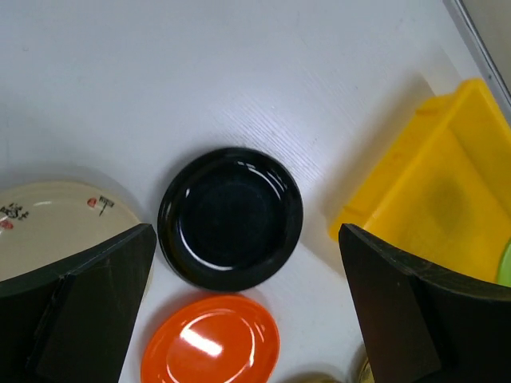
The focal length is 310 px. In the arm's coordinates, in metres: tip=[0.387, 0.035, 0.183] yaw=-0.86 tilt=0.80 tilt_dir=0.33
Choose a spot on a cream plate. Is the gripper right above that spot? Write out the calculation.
Cream plate: pixel (48, 227)
Going straight down, the gripper lands at: (191, 189)
Error right in the image ≈ -0.122 m
Error up in the image ≈ -0.028 m
Image right, in the arm's axes = (cos(yaw), sin(yaw)) = (cos(-0.86), sin(-0.86)) = (0.652, -0.758)
Image up, in the arm's axes = (-sin(yaw), cos(yaw)) = (0.758, 0.652)
Move = error right × image right + error up × image up = -0.122 × (0.652, -0.758) + (-0.028) × (0.758, 0.652) = (-0.101, 0.074) m
New position = tip + move = (0.387, 0.035) + (-0.101, 0.074) = (0.286, 0.109) m
Length of the move = √((-0.101)² + 0.074²) = 0.125 m
Lined up (within 0.02 m)? 0.125 ≥ 0.02, so no
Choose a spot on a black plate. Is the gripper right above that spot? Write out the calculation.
Black plate: pixel (230, 218)
Going straight down, the gripper lands at: (191, 189)
Error right in the image ≈ 0.040 m
Error up in the image ≈ -0.033 m
Image right, in the arm's axes = (cos(yaw), sin(yaw)) = (cos(-0.86), sin(-0.86)) = (0.652, -0.758)
Image up, in the arm's axes = (-sin(yaw), cos(yaw)) = (0.758, 0.652)
Move = error right × image right + error up × image up = 0.040 × (0.652, -0.758) + (-0.033) × (0.758, 0.652) = (0.001, -0.052) m
New position = tip + move = (0.387, 0.035) + (0.001, -0.052) = (0.388, -0.017) m
Length of the move = √(0.001² + (-0.052)²) = 0.052 m
Lined up (within 0.02 m)? 0.052 ≥ 0.02, so no
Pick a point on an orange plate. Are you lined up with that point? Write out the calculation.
Orange plate: pixel (211, 339)
Going straight down, the gripper lands at: (191, 189)
Error right in the image ≈ 0.018 m
Error up in the image ≈ -0.169 m
Image right, in the arm's axes = (cos(yaw), sin(yaw)) = (cos(-0.86), sin(-0.86)) = (0.652, -0.758)
Image up, in the arm's axes = (-sin(yaw), cos(yaw)) = (0.758, 0.652)
Move = error right × image right + error up × image up = 0.018 × (0.652, -0.758) + (-0.169) × (0.758, 0.652) = (-0.116, -0.124) m
New position = tip + move = (0.387, 0.035) + (-0.116, -0.124) = (0.271, -0.089) m
Length of the move = √((-0.116)² + (-0.124)²) = 0.170 m
Lined up (within 0.02 m)? 0.170 ≥ 0.02, so no
